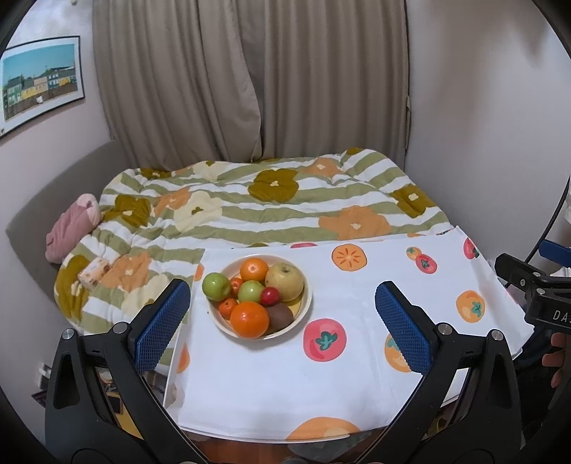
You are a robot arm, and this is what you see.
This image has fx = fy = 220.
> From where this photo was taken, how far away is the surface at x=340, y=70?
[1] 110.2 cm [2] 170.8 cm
1
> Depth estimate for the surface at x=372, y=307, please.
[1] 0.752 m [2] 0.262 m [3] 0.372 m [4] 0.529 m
3
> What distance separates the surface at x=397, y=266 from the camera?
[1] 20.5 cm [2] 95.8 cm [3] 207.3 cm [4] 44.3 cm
4
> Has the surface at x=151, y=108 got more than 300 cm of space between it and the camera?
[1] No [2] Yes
1
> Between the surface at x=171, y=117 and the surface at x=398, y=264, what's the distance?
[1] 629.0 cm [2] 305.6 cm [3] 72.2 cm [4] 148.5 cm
4
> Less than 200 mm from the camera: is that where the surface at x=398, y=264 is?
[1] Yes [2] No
2
